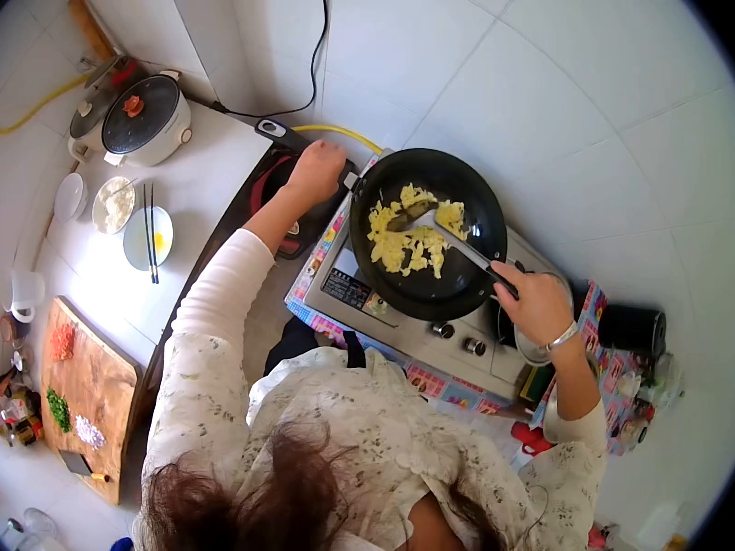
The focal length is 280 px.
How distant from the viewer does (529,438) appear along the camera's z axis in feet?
4.603

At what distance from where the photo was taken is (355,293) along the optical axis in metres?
0.627

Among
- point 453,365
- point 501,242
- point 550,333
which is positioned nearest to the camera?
point 550,333

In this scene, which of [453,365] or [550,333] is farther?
[453,365]

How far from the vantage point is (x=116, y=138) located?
405 millimetres

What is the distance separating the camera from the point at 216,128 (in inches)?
22.72

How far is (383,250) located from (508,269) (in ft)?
0.884

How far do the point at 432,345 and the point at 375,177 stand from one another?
416mm

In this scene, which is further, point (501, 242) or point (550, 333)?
point (501, 242)

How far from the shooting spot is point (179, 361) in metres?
0.204

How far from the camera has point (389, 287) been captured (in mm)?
519

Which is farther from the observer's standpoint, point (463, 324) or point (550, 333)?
point (463, 324)

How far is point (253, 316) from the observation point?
1247 millimetres

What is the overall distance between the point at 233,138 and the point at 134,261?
0.382 metres

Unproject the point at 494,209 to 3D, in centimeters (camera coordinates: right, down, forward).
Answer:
(25.9, -13.3, 52.4)

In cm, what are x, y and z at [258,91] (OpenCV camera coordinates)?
(-32.9, -58.2, 70.6)

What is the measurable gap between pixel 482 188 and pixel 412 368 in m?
0.511

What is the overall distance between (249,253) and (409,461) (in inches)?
10.68

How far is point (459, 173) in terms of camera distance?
517mm

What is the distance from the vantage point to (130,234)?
1.540ft

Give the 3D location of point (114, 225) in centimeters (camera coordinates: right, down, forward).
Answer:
(-58.5, -11.8, 45.7)

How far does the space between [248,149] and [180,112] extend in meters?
0.208

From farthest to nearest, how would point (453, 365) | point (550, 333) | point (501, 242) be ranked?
1. point (453, 365)
2. point (501, 242)
3. point (550, 333)
